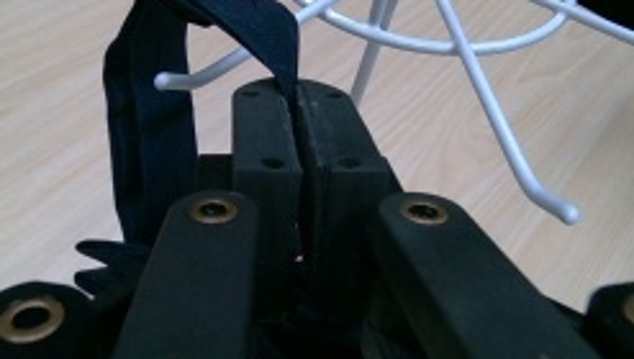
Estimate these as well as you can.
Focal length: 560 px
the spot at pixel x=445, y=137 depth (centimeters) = 41.2
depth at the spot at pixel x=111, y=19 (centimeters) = 41.4
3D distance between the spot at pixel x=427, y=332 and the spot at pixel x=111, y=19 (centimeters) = 41.4
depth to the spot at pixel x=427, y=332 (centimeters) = 6.7
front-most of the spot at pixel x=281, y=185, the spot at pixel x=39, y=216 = spot at pixel x=281, y=185
